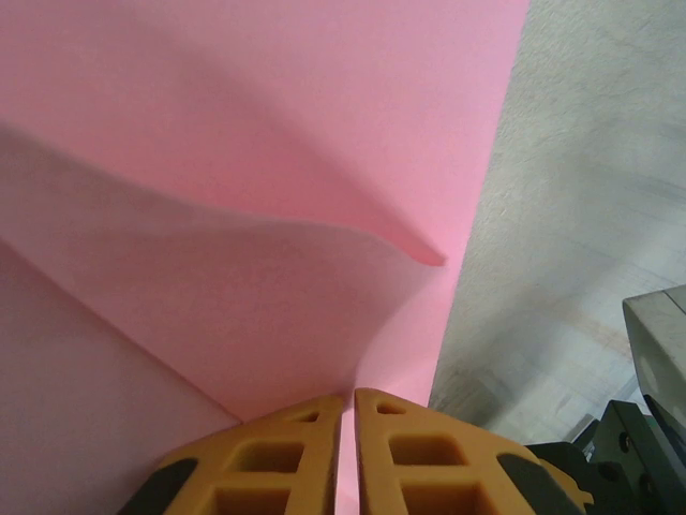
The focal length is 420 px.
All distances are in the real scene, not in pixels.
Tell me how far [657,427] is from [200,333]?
16.0 centimetres

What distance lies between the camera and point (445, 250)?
0.093 m

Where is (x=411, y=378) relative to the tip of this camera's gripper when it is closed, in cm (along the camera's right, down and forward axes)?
(1.8, -0.2, 1.5)

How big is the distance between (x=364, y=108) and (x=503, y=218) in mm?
59

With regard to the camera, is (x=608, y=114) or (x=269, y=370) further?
(x=608, y=114)

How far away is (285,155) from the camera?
0.057 m

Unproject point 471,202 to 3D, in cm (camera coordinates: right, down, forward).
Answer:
(2.9, -1.2, 9.2)

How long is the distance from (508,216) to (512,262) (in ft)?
0.066

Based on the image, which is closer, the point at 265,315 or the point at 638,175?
the point at 265,315

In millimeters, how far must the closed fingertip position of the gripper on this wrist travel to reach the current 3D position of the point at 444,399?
54

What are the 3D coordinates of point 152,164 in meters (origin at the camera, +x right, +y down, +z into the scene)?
(-0.021, -0.010, 0.046)

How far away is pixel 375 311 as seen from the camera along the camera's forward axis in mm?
85

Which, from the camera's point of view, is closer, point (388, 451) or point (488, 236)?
point (388, 451)

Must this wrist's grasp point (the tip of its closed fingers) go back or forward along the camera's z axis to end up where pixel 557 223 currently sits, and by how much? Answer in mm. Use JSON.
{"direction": "forward", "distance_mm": 37}

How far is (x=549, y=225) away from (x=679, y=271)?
12.50 inches

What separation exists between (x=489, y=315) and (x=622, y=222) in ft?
0.312

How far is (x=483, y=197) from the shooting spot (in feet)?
0.312

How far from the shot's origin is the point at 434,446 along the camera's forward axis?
0.071m

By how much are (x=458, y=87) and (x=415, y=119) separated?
11 mm

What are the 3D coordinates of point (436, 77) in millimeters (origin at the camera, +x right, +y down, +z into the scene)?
(16, -29, 69)

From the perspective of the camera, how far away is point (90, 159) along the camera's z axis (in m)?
0.042

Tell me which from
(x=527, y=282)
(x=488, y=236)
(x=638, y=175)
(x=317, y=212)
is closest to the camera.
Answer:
(x=317, y=212)

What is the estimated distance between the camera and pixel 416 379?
111mm

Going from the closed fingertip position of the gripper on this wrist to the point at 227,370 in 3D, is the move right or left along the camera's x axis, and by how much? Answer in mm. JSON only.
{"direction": "left", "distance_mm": 19}

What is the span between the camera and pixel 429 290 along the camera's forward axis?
9.5 centimetres

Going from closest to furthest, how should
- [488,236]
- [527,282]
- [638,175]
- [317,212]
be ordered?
[317,212] < [488,236] < [527,282] < [638,175]

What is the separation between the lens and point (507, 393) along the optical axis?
17.8 centimetres
